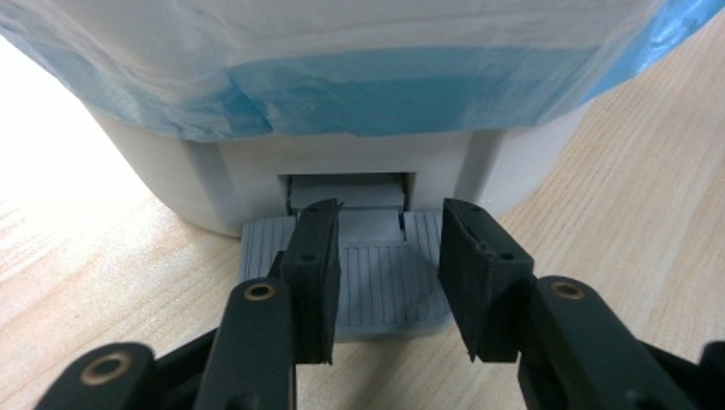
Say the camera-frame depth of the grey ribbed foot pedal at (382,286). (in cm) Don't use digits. Ten centimetres
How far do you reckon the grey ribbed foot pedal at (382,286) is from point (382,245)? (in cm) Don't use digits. One centimetre
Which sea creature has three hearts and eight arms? An octopus
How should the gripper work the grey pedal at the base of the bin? Press down on its ribbed top
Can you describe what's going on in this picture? A pale bin with a grey ribbed pedal stands on a light wood-grain surface, with a translucent, blue-banded plastic liner hanging over its side. Two black gripper fingers reach in from the bottom of the view, on either side of the pedal.
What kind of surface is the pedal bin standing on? A light wood-grain surface
